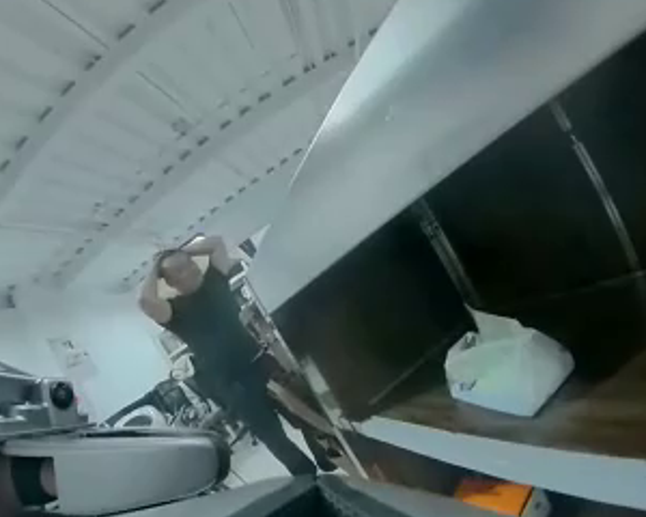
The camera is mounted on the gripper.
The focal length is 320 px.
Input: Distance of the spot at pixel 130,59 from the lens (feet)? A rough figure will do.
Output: 5
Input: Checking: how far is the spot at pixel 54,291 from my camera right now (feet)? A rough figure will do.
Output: 10
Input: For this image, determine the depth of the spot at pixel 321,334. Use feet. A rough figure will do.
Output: 2
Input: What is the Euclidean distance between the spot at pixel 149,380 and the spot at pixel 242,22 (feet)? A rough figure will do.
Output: 12
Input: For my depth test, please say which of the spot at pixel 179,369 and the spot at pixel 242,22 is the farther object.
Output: spot at pixel 179,369
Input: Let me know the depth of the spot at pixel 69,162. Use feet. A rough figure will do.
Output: 7
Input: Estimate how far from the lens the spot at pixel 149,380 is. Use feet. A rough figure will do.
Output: 12
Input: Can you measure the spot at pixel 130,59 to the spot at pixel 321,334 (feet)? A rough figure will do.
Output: 6
